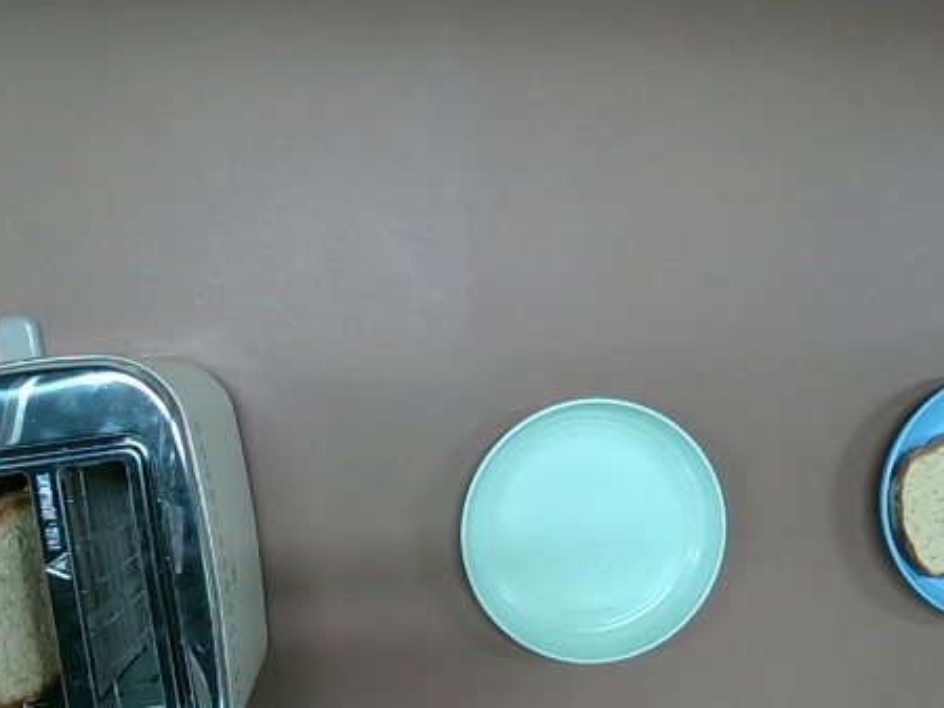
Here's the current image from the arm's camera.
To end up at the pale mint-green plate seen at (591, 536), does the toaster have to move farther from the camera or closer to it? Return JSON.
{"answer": "farther"}
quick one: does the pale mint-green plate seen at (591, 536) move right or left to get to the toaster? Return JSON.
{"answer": "left"}
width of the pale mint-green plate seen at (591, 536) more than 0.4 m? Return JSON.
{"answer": false}
